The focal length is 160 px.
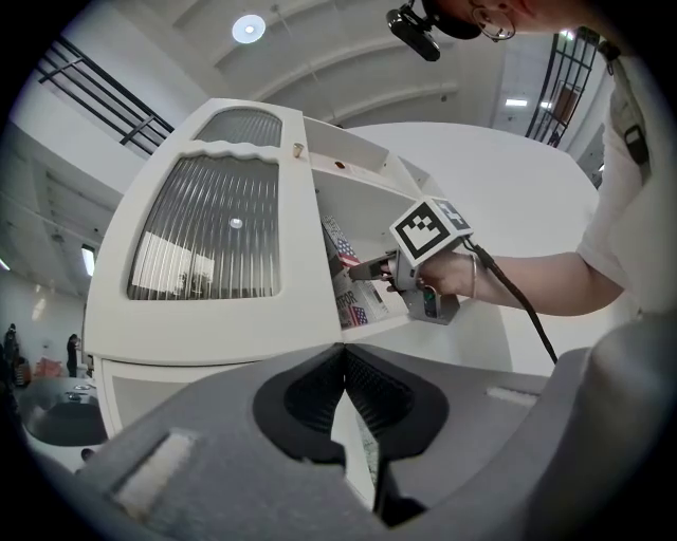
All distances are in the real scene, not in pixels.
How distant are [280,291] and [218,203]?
5.94 inches

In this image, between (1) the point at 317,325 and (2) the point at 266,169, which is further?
(2) the point at 266,169

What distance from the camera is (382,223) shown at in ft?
1.75

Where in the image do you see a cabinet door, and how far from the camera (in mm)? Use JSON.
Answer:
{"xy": [212, 227], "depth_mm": 161}

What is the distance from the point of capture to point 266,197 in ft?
0.69

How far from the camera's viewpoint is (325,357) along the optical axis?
88mm

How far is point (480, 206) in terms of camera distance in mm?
622

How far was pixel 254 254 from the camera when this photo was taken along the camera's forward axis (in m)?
0.17

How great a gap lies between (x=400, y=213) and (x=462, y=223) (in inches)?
14.01

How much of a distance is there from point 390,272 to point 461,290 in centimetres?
10.5

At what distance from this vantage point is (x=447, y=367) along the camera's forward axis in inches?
2.62

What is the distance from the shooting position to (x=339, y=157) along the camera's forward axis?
22.37 inches

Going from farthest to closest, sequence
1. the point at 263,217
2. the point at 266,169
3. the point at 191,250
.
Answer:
1. the point at 266,169
2. the point at 263,217
3. the point at 191,250

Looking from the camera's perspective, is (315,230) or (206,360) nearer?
(206,360)

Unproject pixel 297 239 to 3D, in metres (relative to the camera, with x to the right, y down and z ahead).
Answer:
(-0.054, -0.037, 0.195)

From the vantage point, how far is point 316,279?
185mm

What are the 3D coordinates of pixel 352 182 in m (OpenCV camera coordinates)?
(0.028, -0.202, 0.346)

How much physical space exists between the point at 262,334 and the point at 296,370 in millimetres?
86
